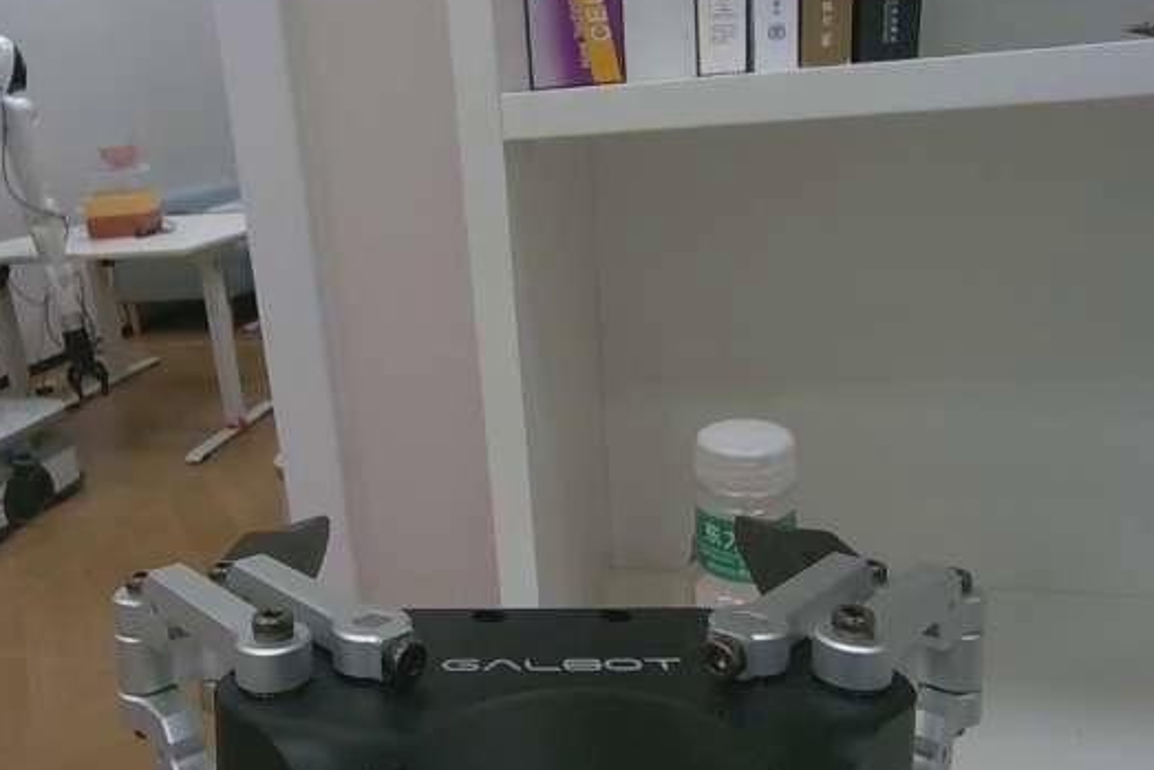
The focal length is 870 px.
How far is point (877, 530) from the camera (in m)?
0.59
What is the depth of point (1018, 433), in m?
0.55
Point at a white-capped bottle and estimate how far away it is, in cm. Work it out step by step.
Location: (746, 466)
Edges: (696, 512), (795, 512)
Size in the image = 795 - 696 = 99 px
Actual size: about 3.9 cm
Depth = focal length * actual size / size in the image = 870 * 3.9 / 99 = 34.3 cm
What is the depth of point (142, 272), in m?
4.45
